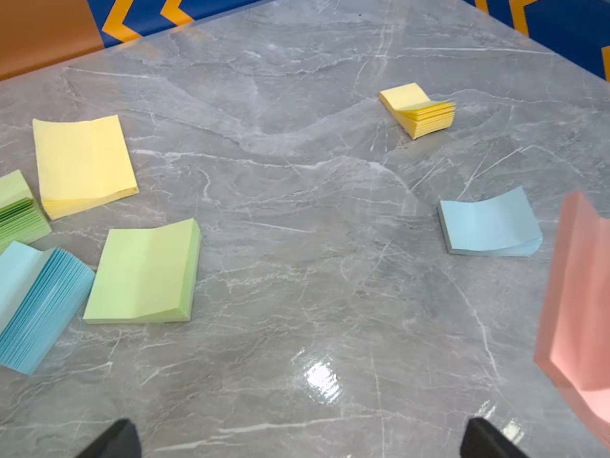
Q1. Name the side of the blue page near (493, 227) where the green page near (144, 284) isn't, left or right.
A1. Right

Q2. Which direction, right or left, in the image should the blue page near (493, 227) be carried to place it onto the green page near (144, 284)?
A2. Left

